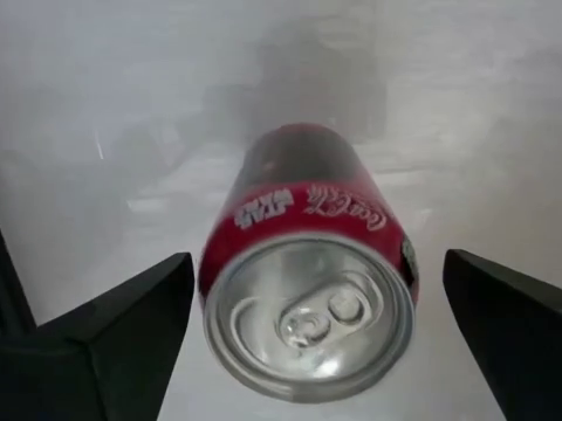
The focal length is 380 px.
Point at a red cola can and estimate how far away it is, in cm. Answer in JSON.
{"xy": [308, 282], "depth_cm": 9.7}
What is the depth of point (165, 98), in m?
0.195
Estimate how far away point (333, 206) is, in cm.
10.0
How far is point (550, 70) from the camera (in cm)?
19.7
